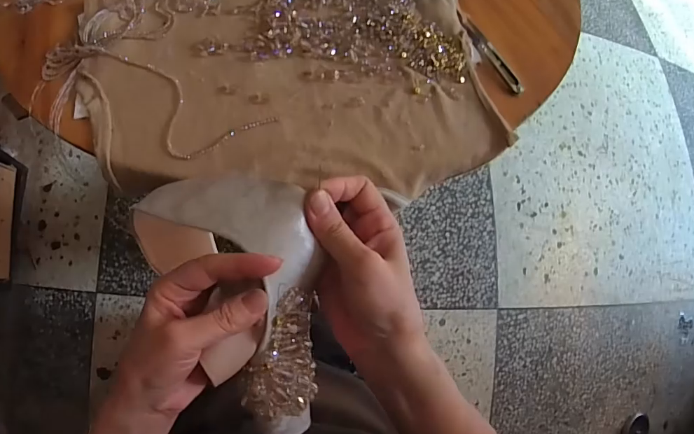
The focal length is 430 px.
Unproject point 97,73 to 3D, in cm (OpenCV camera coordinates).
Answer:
(-26.2, -16.5, 39.5)

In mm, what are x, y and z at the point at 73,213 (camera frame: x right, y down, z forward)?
(-769, -16, 1043)

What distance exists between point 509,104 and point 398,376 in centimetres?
31.4

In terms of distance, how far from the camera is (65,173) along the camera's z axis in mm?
1059

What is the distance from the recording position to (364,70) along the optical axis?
1.386 feet

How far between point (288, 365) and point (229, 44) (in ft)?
1.08

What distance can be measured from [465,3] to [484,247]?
30.44 inches

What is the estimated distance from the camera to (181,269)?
24.3 centimetres

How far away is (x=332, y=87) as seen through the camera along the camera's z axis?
417 mm

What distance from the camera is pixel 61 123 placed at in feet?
1.26

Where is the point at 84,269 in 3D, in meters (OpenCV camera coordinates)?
(-0.709, 0.144, 1.009)

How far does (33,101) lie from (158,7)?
189mm

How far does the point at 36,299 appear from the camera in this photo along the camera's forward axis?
0.96 meters

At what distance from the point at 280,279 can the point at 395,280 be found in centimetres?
7.0

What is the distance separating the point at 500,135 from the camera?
416 millimetres

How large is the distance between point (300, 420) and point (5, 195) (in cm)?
100.3

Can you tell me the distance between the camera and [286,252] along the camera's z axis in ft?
0.85

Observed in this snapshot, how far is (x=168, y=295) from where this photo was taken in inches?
9.73
